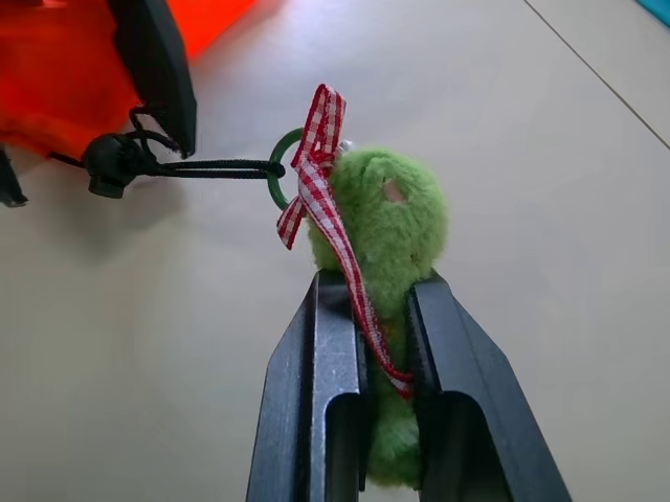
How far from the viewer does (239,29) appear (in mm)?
212

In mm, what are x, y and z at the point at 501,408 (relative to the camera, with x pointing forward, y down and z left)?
(59, 23, -25)

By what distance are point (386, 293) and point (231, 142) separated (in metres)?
0.124

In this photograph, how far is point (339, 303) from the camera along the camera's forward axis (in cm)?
7.3

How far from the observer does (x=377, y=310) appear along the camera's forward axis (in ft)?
0.248

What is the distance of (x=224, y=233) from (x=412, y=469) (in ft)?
0.369

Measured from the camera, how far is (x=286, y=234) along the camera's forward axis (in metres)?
0.089

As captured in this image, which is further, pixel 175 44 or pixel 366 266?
pixel 175 44

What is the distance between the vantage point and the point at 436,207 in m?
0.080

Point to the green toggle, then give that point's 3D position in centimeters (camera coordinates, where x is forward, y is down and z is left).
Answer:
[387,234], at (7.8, -0.3, -1.1)

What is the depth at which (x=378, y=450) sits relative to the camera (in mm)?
66

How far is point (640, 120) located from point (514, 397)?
0.894 feet

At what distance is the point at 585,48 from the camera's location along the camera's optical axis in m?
0.278

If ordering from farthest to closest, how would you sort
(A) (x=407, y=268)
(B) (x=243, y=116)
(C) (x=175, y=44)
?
1. (B) (x=243, y=116)
2. (C) (x=175, y=44)
3. (A) (x=407, y=268)

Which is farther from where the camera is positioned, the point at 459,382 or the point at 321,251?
the point at 321,251

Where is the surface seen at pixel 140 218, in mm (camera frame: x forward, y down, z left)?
(153, -12, 69)

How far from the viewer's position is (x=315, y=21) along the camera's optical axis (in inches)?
8.98

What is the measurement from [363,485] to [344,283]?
3.4cm
